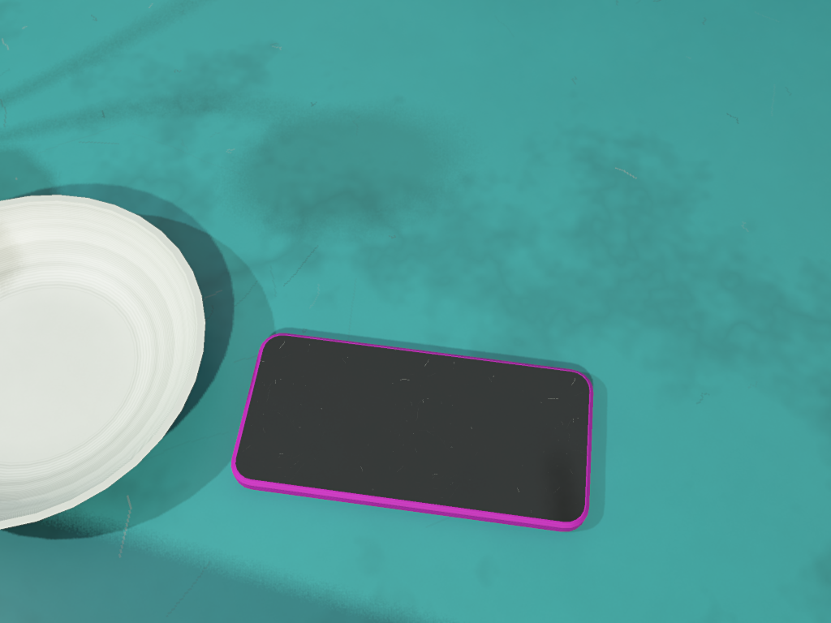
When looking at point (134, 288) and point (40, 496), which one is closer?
point (40, 496)

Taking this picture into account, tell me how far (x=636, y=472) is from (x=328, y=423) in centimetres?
12.7

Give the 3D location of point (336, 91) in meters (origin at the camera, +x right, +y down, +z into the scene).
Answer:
(-0.041, -0.115, 0.457)

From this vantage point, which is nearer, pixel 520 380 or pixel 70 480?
pixel 70 480

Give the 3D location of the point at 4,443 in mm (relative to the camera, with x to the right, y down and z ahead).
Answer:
(-166, 53, 354)

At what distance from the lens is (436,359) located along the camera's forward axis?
1.217 ft

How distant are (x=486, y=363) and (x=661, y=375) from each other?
3.02 inches

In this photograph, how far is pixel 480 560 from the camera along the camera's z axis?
0.337 meters

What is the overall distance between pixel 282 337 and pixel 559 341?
0.121 m

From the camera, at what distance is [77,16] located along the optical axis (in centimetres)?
48.2

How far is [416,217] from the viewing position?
16.45 inches

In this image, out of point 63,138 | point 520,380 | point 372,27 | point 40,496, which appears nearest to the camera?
point 40,496

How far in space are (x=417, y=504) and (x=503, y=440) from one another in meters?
0.044

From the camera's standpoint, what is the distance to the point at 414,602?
32.9 cm

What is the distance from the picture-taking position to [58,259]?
1.287 feet

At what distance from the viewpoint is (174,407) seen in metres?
0.338

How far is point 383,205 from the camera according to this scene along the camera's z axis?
42.1 cm
